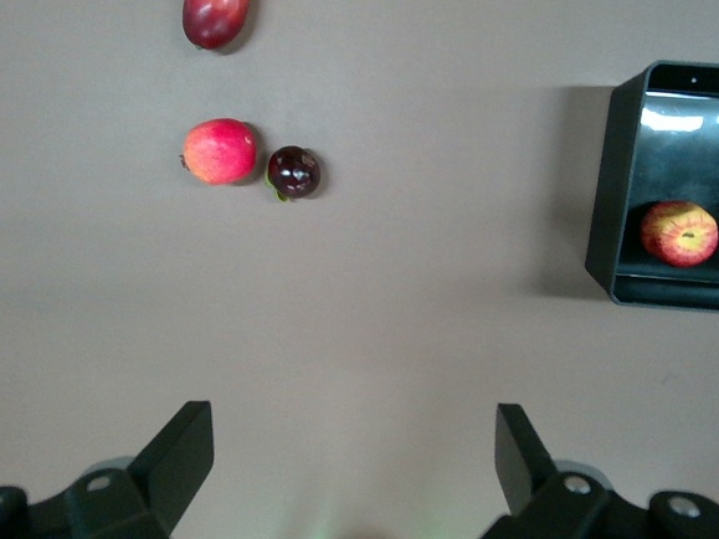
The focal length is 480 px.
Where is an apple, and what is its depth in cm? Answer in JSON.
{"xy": [679, 234], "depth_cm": 51.1}
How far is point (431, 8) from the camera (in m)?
0.54
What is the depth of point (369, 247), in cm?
60.1
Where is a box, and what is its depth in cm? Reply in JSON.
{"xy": [691, 126], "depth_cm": 55.2}
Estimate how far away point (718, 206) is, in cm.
56.9
